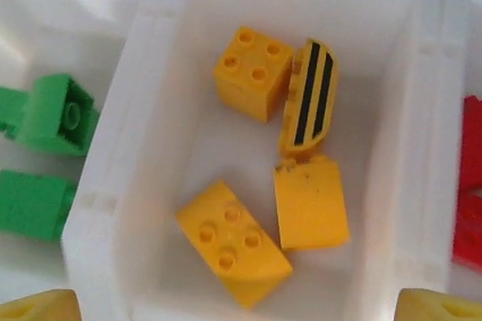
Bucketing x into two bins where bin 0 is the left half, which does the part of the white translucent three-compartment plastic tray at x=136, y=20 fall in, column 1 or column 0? Column 0.
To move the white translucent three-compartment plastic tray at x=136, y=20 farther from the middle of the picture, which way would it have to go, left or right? Left.
